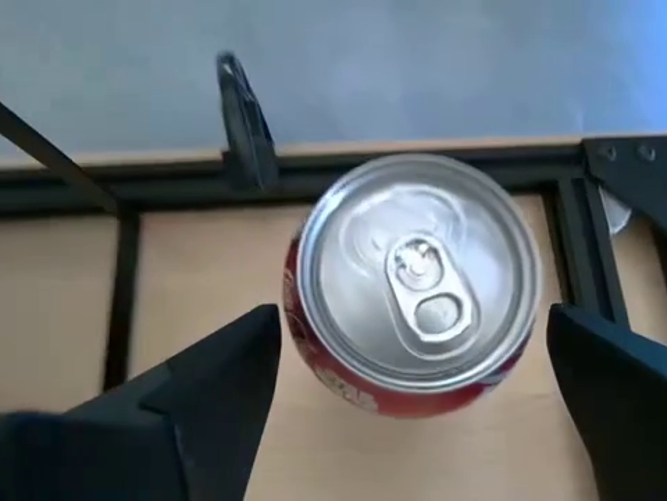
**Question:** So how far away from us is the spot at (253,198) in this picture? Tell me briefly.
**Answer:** That's 0.237 m.

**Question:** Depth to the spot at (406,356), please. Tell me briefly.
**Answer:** It's 0.104 m away.

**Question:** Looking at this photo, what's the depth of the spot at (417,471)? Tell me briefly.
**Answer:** Somewhere near 0.199 m.

